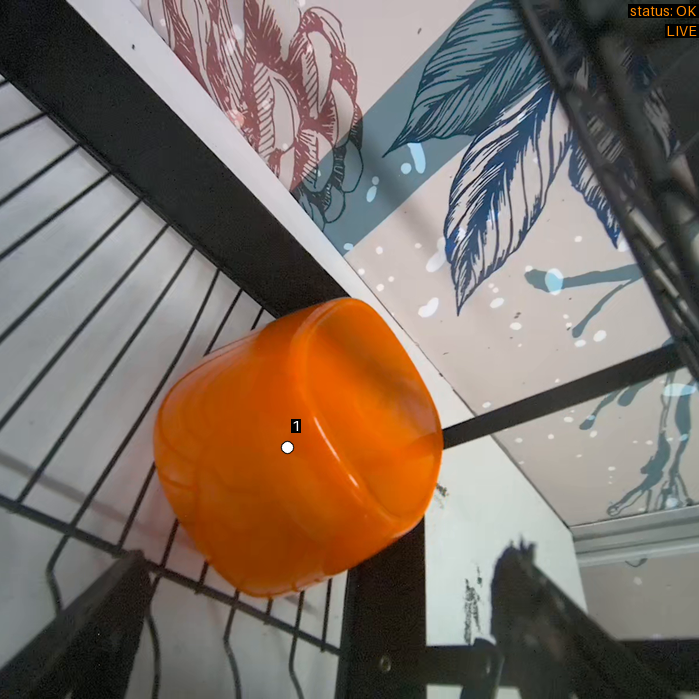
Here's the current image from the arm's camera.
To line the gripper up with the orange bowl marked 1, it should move 11 mm left and 1 mm up.
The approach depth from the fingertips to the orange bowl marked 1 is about 40 mm.
